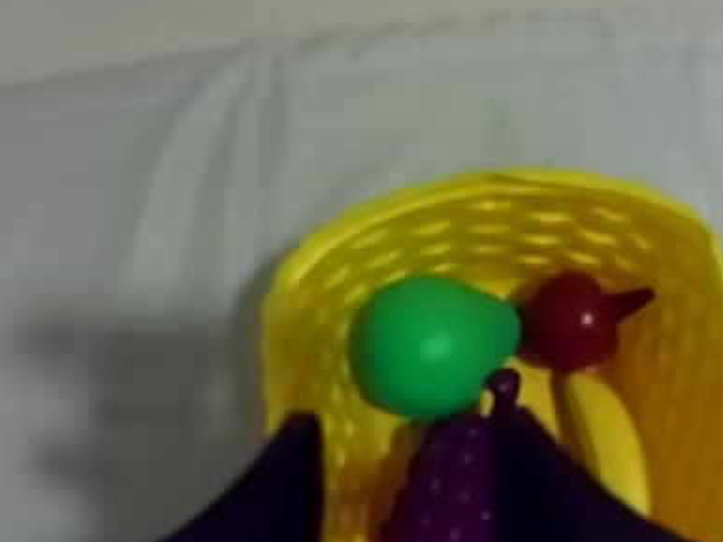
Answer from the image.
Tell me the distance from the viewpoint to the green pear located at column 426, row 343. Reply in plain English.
0.337 metres from the camera.
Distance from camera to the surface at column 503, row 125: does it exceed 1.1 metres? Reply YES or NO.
NO
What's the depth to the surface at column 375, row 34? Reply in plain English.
The surface at column 375, row 34 sits about 0.462 metres away.
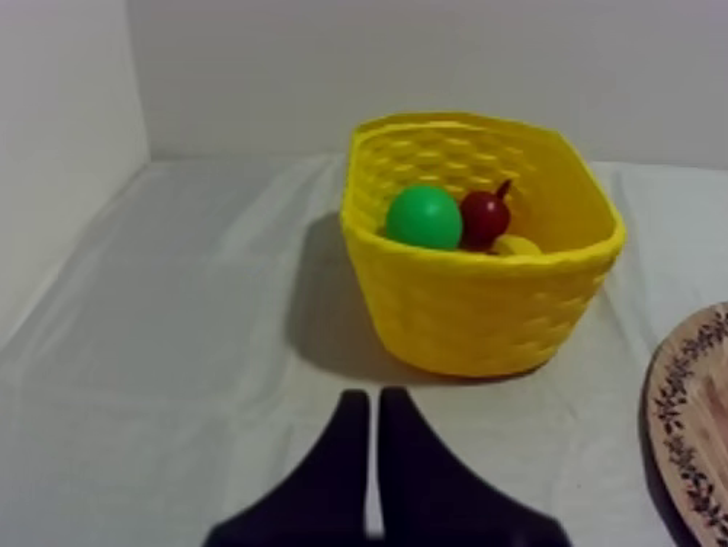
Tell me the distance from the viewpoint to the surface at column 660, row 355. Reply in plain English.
0.373 metres from the camera.
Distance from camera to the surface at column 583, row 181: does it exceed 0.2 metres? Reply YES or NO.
YES
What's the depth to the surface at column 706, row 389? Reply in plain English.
The surface at column 706, row 389 sits about 0.345 metres away.
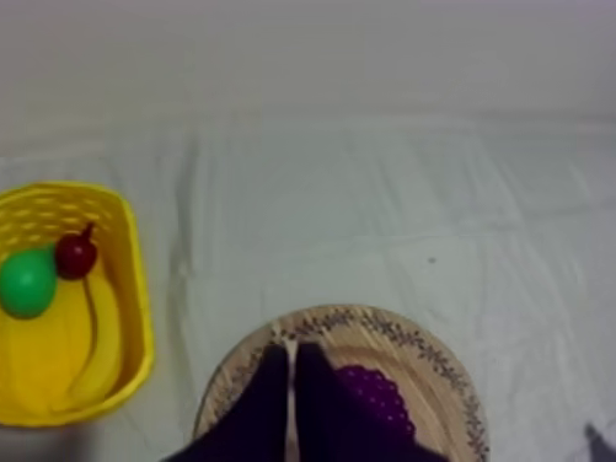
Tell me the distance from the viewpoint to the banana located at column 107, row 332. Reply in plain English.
0.461 metres from the camera.
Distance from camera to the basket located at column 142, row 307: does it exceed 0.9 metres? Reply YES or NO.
NO
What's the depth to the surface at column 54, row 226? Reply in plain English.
The surface at column 54, row 226 sits about 0.464 metres away.
